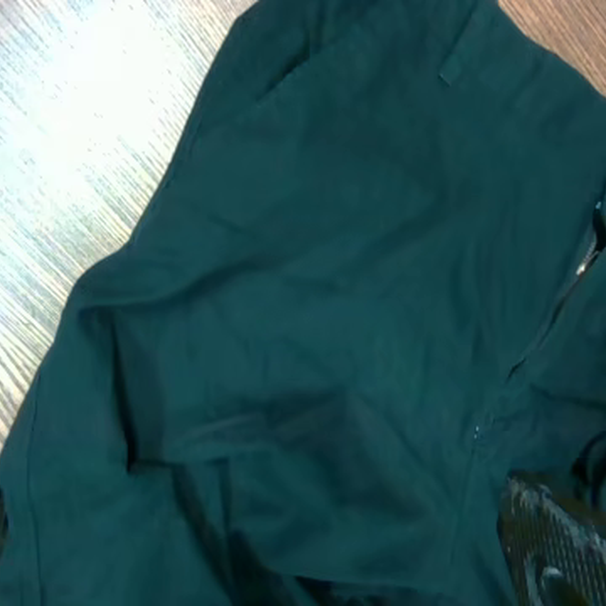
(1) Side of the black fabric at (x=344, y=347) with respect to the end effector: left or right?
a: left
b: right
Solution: b
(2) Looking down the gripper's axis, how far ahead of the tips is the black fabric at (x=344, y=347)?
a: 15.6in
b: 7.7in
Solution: b
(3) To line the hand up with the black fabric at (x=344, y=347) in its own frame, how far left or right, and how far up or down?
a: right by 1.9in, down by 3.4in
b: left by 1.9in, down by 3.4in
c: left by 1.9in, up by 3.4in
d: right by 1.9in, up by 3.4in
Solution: a
